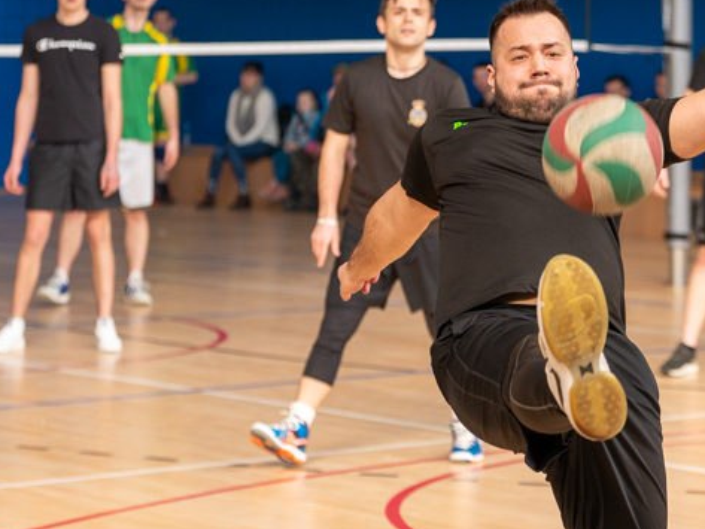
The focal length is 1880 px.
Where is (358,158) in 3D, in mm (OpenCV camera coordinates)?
(23, -406, 7251)

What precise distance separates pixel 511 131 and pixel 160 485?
10.1ft

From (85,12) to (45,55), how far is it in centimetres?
36

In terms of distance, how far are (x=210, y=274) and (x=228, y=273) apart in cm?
17

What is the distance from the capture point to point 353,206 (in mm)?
7089

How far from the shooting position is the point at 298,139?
20530mm

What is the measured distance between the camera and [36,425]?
788 cm

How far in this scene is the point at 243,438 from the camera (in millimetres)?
7636

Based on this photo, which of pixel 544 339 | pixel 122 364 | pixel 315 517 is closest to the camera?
pixel 544 339

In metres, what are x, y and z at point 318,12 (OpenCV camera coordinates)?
(-0.38, -2.81, 21.10)

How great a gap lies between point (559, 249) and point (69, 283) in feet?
31.4

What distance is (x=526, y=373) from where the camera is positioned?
356 centimetres

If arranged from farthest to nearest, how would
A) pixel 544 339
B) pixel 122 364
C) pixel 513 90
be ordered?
pixel 122 364, pixel 513 90, pixel 544 339

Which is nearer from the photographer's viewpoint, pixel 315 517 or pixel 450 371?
pixel 450 371

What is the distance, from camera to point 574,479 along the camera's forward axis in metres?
3.67

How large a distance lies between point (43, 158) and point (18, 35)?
1426 centimetres

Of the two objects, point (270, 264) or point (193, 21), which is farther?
point (193, 21)

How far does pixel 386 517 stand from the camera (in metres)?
6.20

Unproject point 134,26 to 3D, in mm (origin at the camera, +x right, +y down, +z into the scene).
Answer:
(-1394, -1527, 12142)

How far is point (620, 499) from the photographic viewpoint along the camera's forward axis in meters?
3.62

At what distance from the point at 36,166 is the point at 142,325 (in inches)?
62.2

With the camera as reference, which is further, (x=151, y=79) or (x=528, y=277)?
(x=151, y=79)

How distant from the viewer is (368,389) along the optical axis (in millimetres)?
8892
